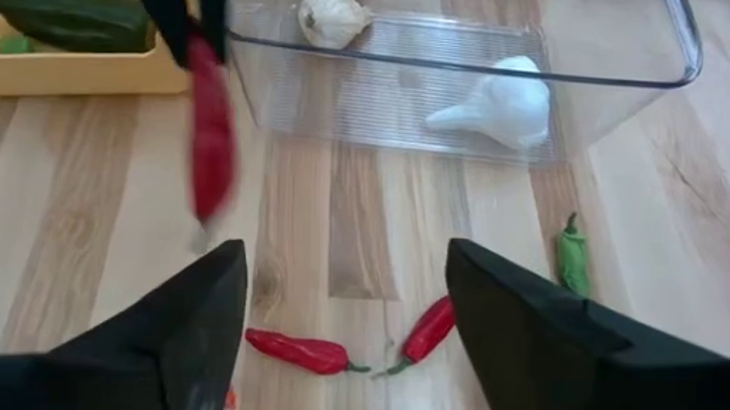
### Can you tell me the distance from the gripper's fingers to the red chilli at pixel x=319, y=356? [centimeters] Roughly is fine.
15 cm.

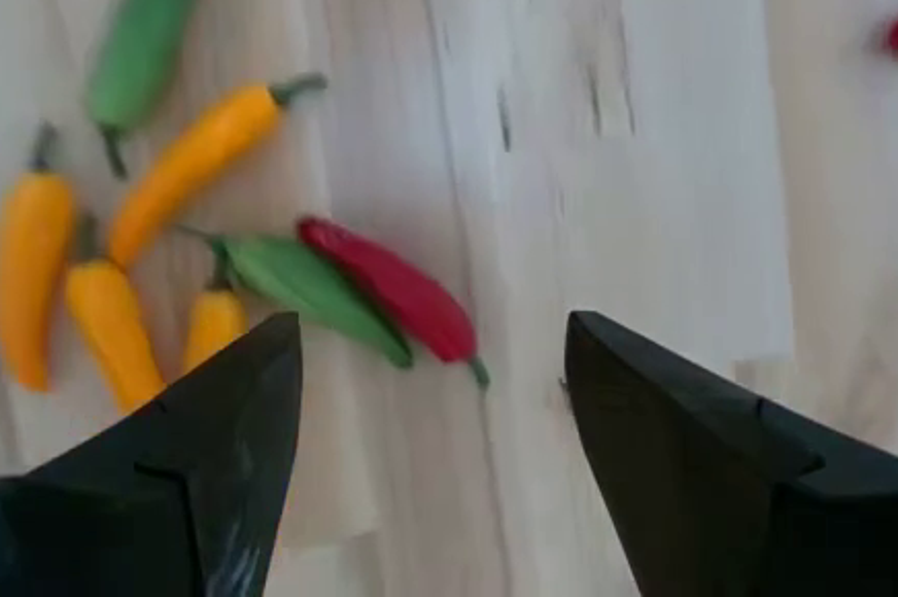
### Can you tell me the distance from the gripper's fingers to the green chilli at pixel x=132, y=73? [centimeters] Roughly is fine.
10 cm.

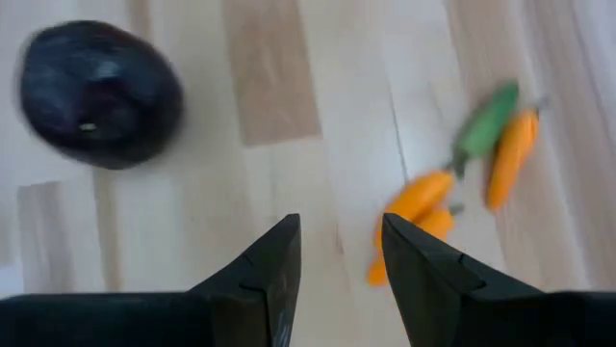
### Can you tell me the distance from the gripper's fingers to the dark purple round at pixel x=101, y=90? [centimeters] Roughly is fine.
11 cm.

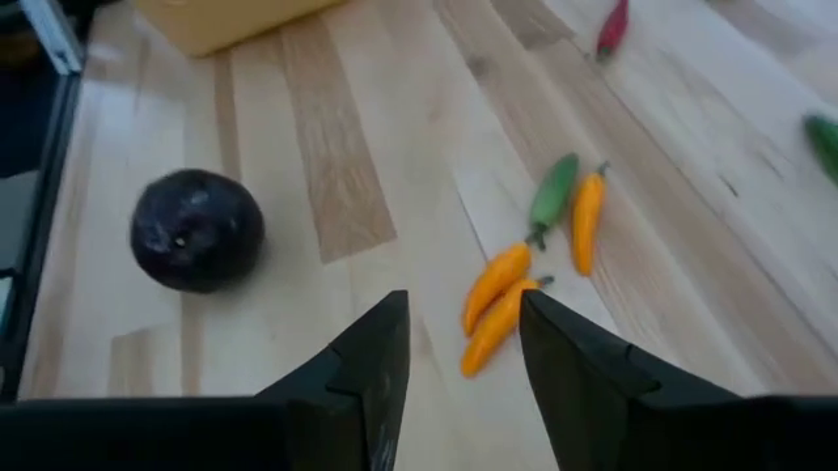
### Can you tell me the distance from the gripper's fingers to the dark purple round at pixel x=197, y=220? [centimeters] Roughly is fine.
16 cm.

